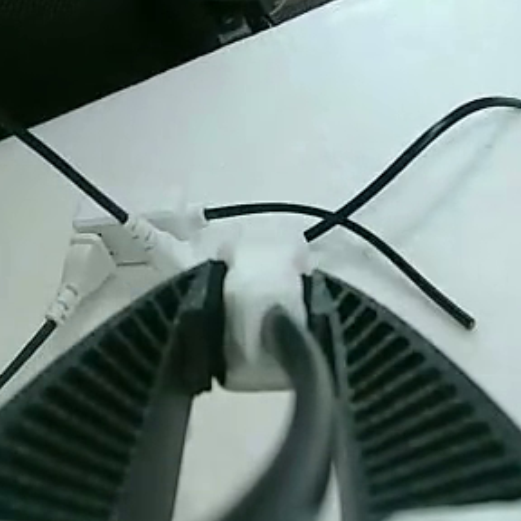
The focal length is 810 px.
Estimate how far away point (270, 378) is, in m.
0.126
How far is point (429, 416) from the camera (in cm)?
9.4
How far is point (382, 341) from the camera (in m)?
0.108
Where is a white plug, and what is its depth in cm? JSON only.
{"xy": [87, 266], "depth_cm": 34.3}
